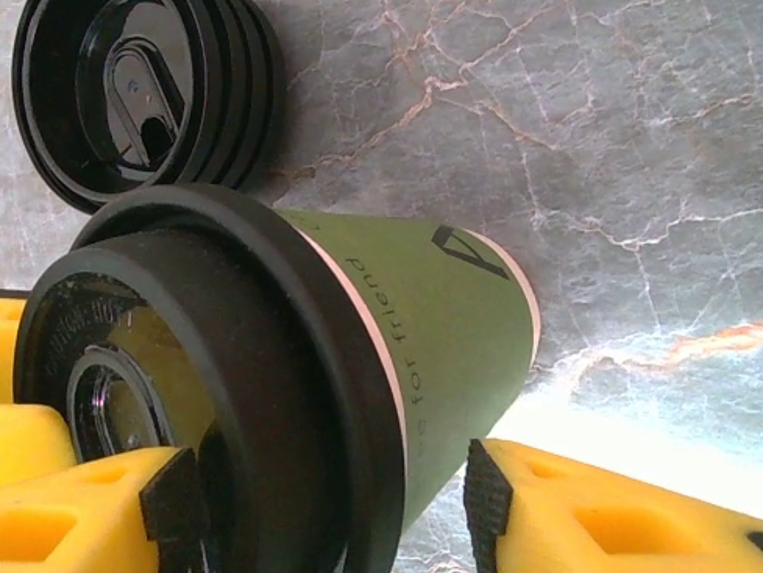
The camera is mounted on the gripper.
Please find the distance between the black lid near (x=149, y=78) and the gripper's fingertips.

16 cm

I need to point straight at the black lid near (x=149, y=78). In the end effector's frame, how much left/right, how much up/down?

left 6 cm, up 3 cm

